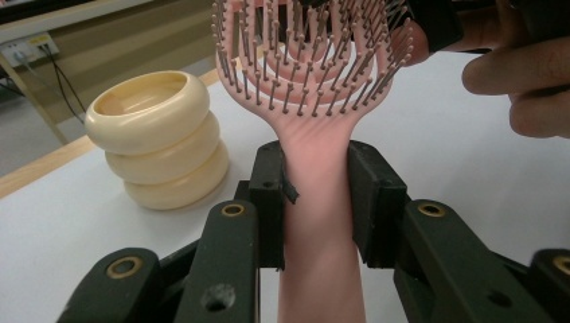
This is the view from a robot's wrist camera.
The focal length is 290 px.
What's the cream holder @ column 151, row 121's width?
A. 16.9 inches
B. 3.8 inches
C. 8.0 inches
B. 3.8 inches
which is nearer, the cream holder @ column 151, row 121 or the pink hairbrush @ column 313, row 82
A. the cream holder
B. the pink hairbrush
B. the pink hairbrush
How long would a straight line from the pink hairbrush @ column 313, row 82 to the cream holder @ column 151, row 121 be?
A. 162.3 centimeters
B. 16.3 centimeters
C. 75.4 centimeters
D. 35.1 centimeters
B. 16.3 centimeters
